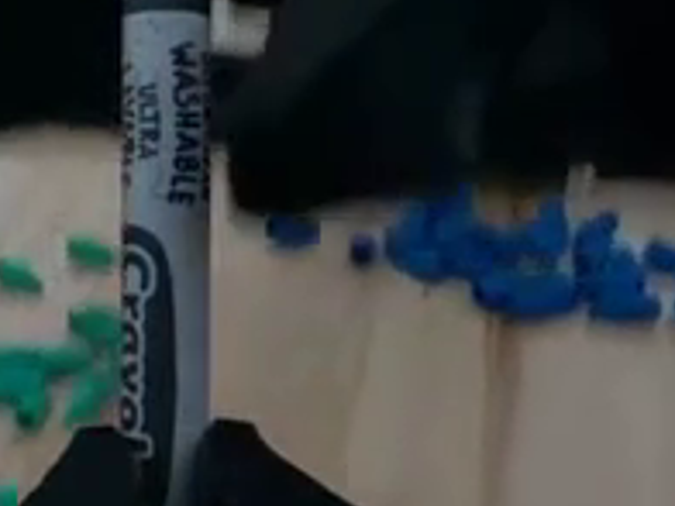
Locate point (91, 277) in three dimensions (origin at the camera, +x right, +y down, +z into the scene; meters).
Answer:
(-0.107, 0.010, 0.478)

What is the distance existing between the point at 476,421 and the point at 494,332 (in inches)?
2.07

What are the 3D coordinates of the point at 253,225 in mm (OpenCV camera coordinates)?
(-40, -13, 517)

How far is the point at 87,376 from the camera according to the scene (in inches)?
16.52

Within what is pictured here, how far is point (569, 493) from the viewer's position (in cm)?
39.3

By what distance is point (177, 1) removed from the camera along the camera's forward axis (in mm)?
103

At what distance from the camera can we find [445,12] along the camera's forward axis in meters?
0.105

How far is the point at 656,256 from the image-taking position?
0.497 metres

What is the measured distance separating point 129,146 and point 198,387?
0.023 metres

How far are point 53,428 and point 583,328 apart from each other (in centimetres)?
21.0

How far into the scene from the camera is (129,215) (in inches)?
4.04

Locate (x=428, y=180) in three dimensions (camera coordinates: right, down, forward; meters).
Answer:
(0.008, -0.007, 0.110)

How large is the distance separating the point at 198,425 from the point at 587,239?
415 mm

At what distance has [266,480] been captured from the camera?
0.306 feet

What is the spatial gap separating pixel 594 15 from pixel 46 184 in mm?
441

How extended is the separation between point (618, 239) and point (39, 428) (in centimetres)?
26.1

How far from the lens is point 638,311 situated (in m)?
0.469

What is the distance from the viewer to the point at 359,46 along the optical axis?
0.096m
